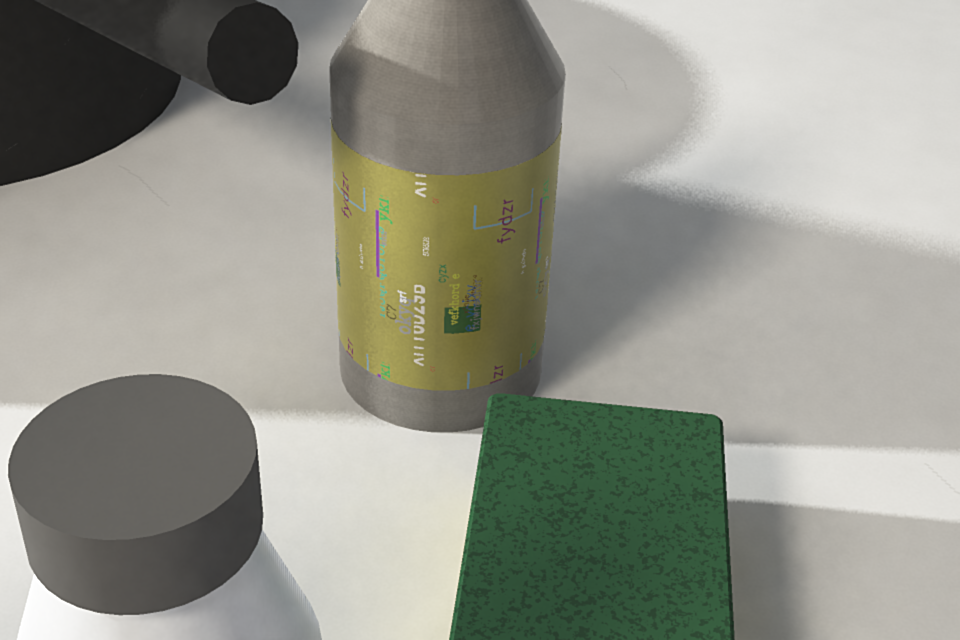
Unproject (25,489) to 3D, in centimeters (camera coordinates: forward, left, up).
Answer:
(15.9, 5.4, -2.0)

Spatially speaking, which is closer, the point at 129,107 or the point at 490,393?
the point at 490,393

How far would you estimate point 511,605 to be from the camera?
272 mm

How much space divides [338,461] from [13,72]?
18.4 cm

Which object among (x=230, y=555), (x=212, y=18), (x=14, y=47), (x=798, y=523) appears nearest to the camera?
(x=230, y=555)

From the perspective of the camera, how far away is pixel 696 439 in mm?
315

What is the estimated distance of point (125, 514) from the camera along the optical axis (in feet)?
0.51

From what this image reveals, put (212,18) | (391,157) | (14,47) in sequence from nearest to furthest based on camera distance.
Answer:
(212,18)
(391,157)
(14,47)

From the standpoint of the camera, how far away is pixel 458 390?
0.35 metres

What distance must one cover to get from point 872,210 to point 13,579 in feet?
1.00

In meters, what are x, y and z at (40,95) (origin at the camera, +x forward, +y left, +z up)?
(0.445, 0.146, 0.075)

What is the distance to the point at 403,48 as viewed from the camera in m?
0.31

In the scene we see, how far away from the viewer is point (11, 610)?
0.31 meters

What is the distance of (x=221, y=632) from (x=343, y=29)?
1.402ft

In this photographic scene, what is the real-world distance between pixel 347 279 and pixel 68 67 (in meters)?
0.16

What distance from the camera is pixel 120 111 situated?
1.555ft

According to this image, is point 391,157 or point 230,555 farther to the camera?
point 391,157

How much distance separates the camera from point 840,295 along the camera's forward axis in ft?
1.38

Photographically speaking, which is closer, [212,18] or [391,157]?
[212,18]

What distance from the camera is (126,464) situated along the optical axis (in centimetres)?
16.3

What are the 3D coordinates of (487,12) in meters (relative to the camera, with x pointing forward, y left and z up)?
(0.306, -0.002, 0.070)

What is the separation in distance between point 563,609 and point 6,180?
277 mm

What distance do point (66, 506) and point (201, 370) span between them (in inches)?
8.89
